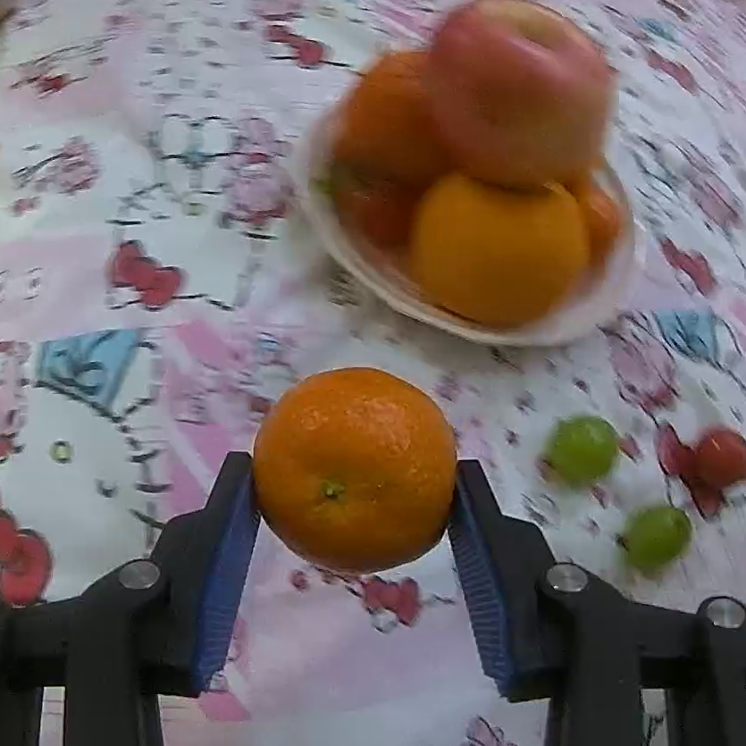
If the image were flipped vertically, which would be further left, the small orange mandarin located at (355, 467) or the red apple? The small orange mandarin.
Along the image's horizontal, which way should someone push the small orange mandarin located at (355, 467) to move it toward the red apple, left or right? Right.
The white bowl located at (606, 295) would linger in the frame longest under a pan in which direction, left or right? Right.
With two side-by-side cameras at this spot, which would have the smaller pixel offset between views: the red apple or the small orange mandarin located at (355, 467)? The red apple.
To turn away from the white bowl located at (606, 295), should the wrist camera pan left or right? Left.
